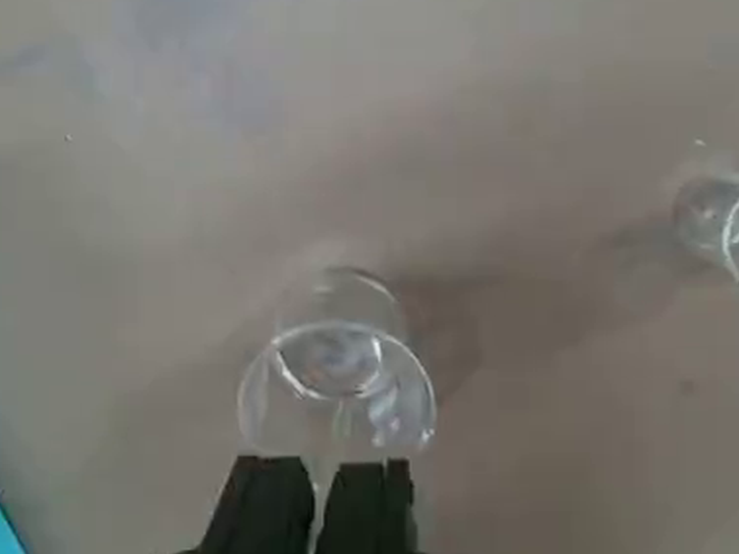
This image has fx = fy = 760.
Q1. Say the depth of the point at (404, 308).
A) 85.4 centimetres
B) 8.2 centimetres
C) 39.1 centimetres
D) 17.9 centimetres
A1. C

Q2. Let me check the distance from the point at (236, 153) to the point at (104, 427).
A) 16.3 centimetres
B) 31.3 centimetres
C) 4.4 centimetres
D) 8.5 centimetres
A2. A

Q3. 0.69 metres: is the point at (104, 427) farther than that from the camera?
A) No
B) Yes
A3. A

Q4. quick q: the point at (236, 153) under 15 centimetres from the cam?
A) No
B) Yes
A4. A

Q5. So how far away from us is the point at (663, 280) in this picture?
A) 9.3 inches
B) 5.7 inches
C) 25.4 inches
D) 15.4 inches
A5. D

